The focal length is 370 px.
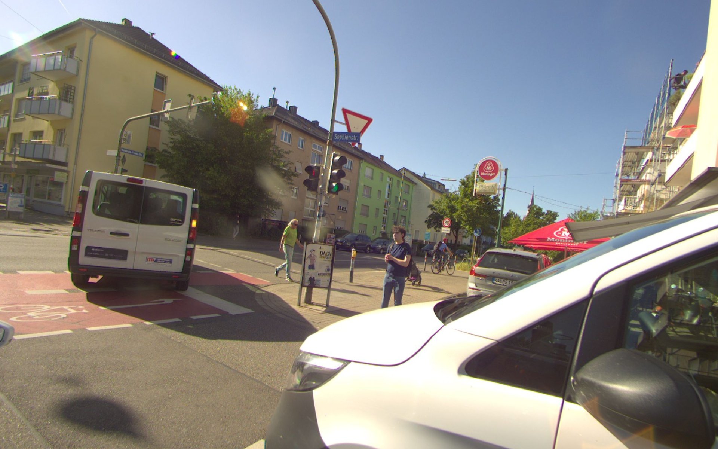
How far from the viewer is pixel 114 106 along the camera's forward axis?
25.7 meters

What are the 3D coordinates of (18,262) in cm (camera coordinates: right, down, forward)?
(-697, 55, 752)

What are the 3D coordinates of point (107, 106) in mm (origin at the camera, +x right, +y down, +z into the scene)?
(-17392, -8462, 25357)

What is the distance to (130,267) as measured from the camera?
6077 mm

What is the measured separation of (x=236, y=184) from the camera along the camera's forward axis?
101 ft

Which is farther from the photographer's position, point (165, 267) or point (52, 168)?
point (52, 168)

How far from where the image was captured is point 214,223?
83.3ft

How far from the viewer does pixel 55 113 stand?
918 inches

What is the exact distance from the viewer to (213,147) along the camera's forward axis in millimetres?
25495

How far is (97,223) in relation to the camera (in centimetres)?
586

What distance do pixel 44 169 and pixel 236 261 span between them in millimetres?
20819

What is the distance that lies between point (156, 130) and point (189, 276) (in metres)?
26.7

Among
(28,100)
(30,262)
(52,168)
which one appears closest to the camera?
(30,262)

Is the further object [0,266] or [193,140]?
[193,140]

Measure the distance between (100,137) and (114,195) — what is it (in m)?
21.0

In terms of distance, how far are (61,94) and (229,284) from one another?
87.3 feet

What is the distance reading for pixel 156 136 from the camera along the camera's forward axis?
1116 inches

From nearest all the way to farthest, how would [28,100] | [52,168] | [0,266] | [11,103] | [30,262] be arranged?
[0,266] → [30,262] → [52,168] → [28,100] → [11,103]

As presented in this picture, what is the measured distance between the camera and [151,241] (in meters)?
6.21

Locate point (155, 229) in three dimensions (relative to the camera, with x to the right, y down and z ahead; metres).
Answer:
(-3.45, -0.09, 6.22)

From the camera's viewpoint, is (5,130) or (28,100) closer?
(28,100)

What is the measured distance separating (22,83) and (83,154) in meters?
12.8

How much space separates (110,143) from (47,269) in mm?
22750
